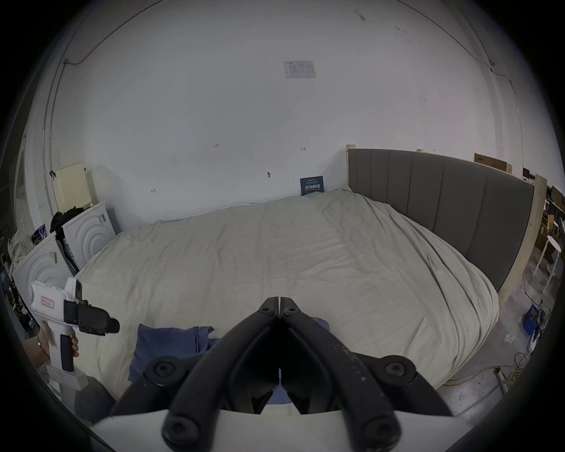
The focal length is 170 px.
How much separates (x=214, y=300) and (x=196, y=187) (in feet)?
3.325

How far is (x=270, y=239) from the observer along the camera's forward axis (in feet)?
2.117

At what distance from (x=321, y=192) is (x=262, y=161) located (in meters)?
0.480

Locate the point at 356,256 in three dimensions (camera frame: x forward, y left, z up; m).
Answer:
(0.474, -0.225, -0.092)

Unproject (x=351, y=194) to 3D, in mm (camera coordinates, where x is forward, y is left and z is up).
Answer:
(979, -431, 198)

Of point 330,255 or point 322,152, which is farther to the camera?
point 322,152

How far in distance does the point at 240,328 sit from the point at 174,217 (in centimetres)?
144.8

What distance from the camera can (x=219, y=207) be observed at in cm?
122.3

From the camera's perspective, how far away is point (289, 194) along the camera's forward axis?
124.4cm

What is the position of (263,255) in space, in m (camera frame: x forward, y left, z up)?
(0.551, 0.063, -0.097)

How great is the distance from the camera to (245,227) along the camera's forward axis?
0.778m

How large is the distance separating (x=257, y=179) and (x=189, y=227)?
580mm

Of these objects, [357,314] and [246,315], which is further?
[246,315]

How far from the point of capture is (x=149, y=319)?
31.7 centimetres

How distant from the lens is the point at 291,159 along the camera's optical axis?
1.140 metres

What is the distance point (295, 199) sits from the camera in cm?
106.8

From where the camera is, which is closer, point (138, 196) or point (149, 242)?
point (149, 242)

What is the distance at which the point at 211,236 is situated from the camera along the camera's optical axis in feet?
2.430

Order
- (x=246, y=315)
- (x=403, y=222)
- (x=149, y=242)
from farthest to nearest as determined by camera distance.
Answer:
(x=149, y=242), (x=403, y=222), (x=246, y=315)

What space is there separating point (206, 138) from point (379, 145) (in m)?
1.356

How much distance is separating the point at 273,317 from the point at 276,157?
1175 mm

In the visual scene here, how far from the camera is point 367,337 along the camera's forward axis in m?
0.254

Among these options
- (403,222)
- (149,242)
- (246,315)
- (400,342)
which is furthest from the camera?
(149,242)
